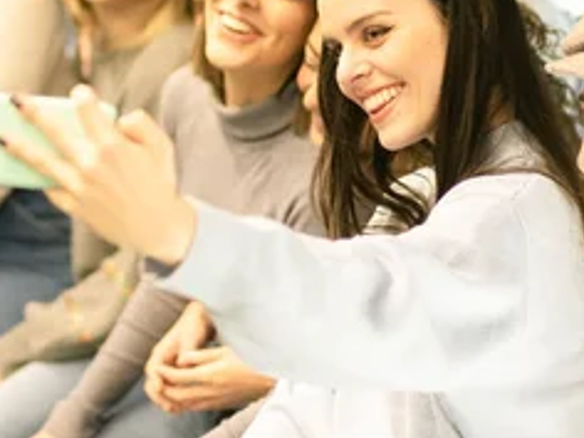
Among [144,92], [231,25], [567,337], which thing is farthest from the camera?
[144,92]

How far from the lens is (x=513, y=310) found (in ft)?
6.58

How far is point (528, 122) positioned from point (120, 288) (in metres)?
1.37

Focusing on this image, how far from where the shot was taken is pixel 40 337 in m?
3.44

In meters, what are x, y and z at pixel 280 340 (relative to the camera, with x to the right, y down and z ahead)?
(-0.01, 0.11, 1.83)

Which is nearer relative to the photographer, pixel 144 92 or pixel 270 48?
pixel 270 48

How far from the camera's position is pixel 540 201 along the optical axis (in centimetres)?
209

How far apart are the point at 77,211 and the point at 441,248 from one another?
1.29 feet

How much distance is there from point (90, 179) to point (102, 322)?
1.67 metres

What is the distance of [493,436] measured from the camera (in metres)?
2.12

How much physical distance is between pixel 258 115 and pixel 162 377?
441 mm

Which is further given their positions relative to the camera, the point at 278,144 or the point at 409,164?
the point at 278,144

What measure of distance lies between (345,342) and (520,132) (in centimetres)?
44

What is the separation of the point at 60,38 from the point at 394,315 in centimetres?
199

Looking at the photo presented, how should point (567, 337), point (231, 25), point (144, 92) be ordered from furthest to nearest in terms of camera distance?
point (144, 92)
point (231, 25)
point (567, 337)

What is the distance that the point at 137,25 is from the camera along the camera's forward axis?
3741 mm

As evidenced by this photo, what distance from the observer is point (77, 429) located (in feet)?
10.3

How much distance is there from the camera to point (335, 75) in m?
2.32

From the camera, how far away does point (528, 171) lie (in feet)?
6.96

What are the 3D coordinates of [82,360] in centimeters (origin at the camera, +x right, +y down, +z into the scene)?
(-37, 25, 348)

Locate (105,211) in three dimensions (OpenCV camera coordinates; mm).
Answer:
(-167, -6, 1743)

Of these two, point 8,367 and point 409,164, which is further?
point 8,367

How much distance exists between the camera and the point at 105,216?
175cm
